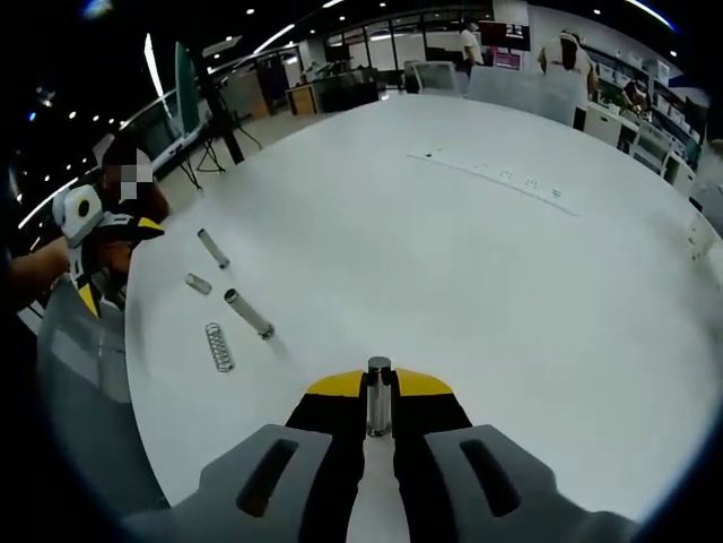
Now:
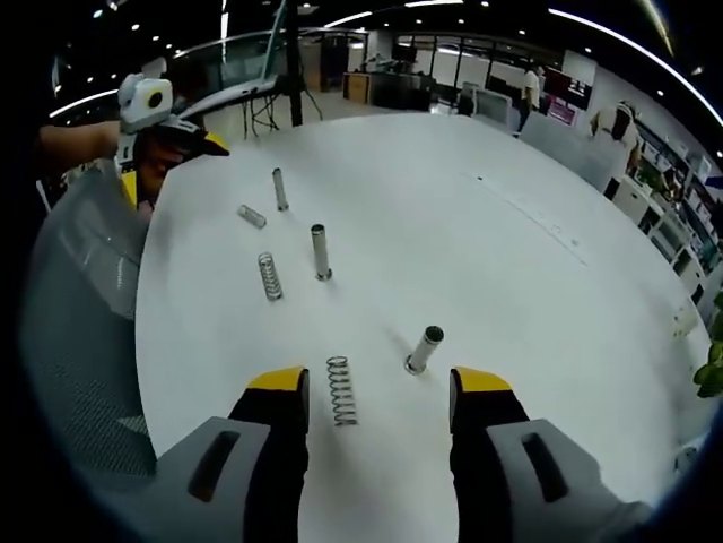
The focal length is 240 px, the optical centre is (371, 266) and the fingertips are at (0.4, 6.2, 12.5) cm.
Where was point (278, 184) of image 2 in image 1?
[210, 244]
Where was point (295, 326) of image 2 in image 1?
[247, 391]
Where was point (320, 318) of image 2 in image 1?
[269, 380]
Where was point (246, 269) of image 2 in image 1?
[201, 344]
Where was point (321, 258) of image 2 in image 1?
[253, 319]
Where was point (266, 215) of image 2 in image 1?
[209, 280]
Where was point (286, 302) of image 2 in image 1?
[237, 370]
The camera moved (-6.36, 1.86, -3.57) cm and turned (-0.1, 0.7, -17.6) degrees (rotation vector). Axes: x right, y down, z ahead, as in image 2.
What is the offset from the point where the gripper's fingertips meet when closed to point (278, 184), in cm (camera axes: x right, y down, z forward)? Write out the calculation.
Same point in image 1: (210, 244)
Lens distortion: too large to triangulate
Depth ≈ 27.2 cm
Right of the camera ≈ -11.6 cm
Down from the camera ≈ -10.2 cm
From the fingertips = (right, down, depth) - fingertips = (-11.6, -10.2, 27.2) - (0.4, 6.2, 12.5) = (-12.0, -16.4, 14.7) cm
Is that point where the fingertips would close? no
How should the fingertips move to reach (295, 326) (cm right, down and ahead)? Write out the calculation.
Same point in image 1: (247, 391)
Lens distortion: too large to triangulate
Depth ≈ 19.2 cm
Right of the camera ≈ -6.4 cm
Down from the camera ≈ 5.1 cm
From the fingertips = (right, down, depth) - fingertips = (-6.4, 5.1, 19.2) - (0.4, 6.2, 12.5) = (-6.8, -1.1, 6.7) cm
Is that point where the fingertips would close? no
